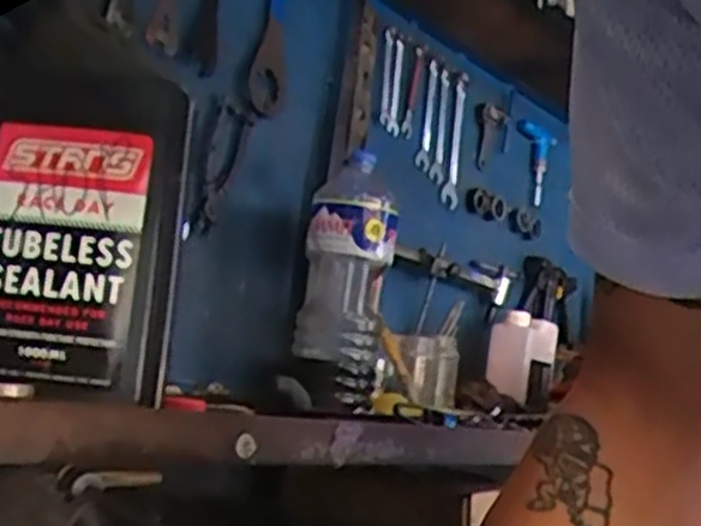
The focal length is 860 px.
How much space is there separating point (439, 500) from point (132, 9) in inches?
22.40

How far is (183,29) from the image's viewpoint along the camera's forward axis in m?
0.926

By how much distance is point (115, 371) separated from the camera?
0.437m

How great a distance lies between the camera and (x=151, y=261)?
445 mm

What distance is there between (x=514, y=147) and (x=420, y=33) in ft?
1.026

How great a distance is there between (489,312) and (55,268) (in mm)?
1049

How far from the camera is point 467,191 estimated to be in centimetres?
138.9

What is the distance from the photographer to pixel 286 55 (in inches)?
40.65

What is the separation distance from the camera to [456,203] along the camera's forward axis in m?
1.360

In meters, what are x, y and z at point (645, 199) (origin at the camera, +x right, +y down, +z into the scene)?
(0.125, -0.027, 0.367)

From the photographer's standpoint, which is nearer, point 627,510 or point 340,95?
point 627,510

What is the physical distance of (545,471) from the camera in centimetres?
40.9

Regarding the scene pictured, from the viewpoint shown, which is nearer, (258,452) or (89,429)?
(89,429)

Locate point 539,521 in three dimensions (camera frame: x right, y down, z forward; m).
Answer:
(0.086, 0.118, 0.395)

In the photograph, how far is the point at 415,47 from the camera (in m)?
1.270

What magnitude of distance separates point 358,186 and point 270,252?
152 millimetres

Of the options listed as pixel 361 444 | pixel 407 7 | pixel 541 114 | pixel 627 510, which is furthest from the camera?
pixel 541 114

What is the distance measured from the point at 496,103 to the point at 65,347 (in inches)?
44.93

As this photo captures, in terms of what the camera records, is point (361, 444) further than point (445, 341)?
No

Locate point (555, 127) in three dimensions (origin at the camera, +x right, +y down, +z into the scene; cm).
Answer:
(37.5, -24.8, 158.8)

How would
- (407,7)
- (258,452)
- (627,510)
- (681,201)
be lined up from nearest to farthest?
(681,201) < (627,510) < (258,452) < (407,7)

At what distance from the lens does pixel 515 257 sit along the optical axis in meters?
1.504

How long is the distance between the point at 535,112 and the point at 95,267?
48.57 inches
